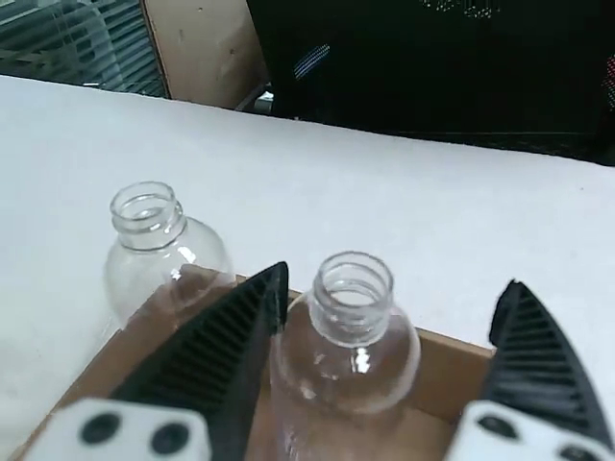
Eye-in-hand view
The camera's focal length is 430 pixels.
the spot at <159, 443> depth from viewpoint:
7.2 centimetres.
farther from viewpoint the spot at <310, 133> vs the spot at <345, 199>:
The spot at <310, 133>.
sensor-to-spot at <574, 191> distance:
35.1 centimetres.
estimated 3D distance, the spot at <467, 137> to the spot at <345, 199>:
25.3 centimetres.
